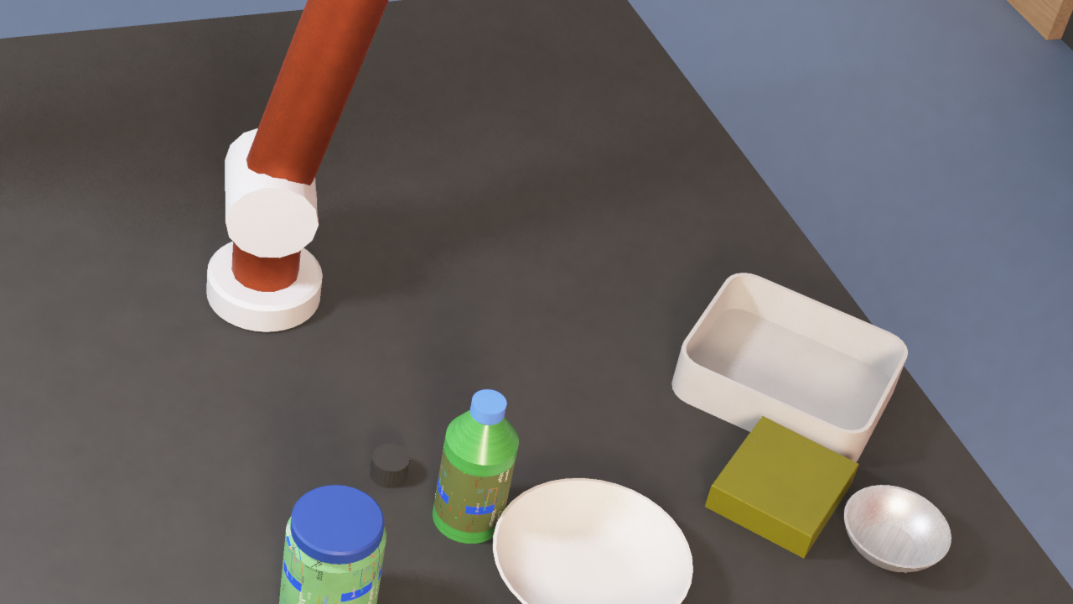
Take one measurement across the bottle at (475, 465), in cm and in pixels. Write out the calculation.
Actual size: about 6.3 cm
Opposite edges: (441, 459), (512, 473)
Size in the image = sqrt((512 - 441)^2 + (473 - 459)^2) = 72 px
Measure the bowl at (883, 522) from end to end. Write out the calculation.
Actual size: about 10.1 cm
Opposite edges: (846, 504), (946, 554)
Size in the image = sqrt((946 - 846)^2 + (554 - 504)^2) = 112 px
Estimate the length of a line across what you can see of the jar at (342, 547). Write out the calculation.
Actual size: about 8.0 cm
Opposite edges: (285, 542), (384, 551)
Size in the image = sqrt((384 - 285)^2 + (551 - 542)^2) = 99 px
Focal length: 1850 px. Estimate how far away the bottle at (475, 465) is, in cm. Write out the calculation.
Depth = focal length * actual size / size in the image = 1850 * 6.3 / 72 = 161.9 cm
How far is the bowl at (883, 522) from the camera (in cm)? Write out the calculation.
Depth = focal length * actual size / size in the image = 1850 * 10.1 / 112 = 166.8 cm
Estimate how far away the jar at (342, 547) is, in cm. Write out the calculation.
Depth = focal length * actual size / size in the image = 1850 * 8.0 / 99 = 149.5 cm
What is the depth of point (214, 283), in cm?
181.7
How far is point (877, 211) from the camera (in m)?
3.186
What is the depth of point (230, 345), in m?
1.804
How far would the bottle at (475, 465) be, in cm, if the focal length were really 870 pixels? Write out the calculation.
Depth = focal length * actual size / size in the image = 870 * 6.3 / 72 = 76.1 cm
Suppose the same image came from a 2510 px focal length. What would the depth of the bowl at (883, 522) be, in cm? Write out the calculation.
Depth = focal length * actual size / size in the image = 2510 * 10.1 / 112 = 226.3 cm
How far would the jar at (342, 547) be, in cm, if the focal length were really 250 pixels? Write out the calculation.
Depth = focal length * actual size / size in the image = 250 * 8.0 / 99 = 20.2 cm
